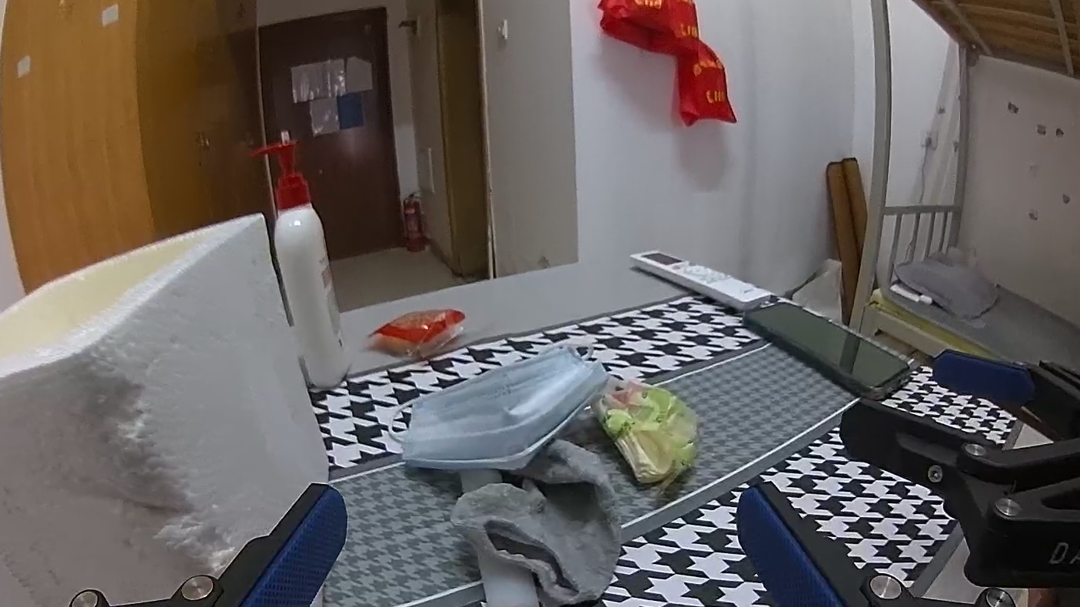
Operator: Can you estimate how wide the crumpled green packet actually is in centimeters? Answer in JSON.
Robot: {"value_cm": 4.6}
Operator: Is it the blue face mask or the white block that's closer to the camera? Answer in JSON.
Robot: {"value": "white block"}
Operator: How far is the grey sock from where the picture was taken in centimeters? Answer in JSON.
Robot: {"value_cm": 21.1}
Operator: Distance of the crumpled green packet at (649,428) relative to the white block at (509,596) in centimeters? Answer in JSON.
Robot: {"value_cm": 11.9}
